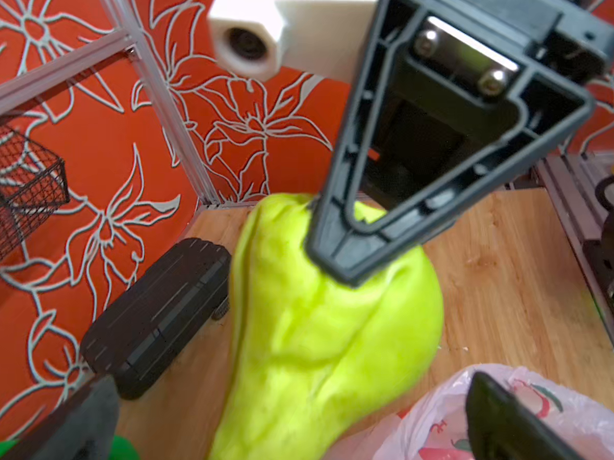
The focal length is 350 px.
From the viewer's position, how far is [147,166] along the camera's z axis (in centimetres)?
73.6

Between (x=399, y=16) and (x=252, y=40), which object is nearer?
(x=399, y=16)

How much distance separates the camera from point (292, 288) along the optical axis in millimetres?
92

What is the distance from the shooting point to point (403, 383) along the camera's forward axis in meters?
0.102

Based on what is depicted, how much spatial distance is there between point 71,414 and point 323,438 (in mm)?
59

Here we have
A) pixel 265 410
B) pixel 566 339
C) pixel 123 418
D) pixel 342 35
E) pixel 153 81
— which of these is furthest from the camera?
pixel 153 81

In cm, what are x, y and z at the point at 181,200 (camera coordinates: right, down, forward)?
(-30.8, -7.1, 83.9)

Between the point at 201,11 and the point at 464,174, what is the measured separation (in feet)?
2.259

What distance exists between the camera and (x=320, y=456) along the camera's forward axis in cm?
9.5

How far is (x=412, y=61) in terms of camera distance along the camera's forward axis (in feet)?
0.341

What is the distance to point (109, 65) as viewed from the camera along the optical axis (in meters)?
0.639

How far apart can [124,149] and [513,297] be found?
2.327 feet

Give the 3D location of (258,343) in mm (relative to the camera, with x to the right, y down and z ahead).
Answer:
(-13, 27, 94)

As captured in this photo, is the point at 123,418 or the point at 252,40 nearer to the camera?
the point at 252,40

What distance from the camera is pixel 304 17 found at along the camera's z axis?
0.136m

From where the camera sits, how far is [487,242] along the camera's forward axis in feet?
1.829

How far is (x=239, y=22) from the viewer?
139mm

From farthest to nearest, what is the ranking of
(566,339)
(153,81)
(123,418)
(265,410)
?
(153,81)
(123,418)
(566,339)
(265,410)

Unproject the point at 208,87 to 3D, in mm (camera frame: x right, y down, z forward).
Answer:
(-213, -291, 721)

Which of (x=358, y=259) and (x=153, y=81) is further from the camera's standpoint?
(x=153, y=81)

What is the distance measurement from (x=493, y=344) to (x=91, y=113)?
0.720 metres

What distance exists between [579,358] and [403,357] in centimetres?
42.7

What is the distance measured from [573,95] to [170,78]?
790 mm
